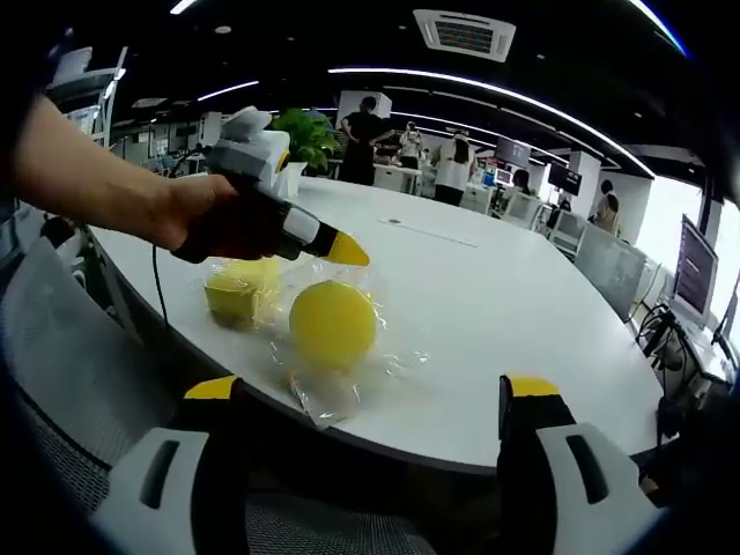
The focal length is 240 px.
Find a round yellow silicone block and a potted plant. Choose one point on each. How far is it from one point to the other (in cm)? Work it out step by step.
Round yellow silicone block: pixel (333, 326), depth ≈ 21.5 cm
Potted plant: pixel (303, 133), depth ≈ 70.4 cm
Gap across the image ≈ 55.9 cm
Depth gap = 70.4 - 21.5 = 48.9 cm
Distance = sqrt(gap across the image^2 + depth gap^2) = sqrt(55.9^2 + 48.9^2) = 74.3 cm
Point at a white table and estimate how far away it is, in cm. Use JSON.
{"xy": [497, 312], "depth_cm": 35.2}
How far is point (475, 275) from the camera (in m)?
0.457
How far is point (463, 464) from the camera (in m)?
0.146
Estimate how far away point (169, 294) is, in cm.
26.6
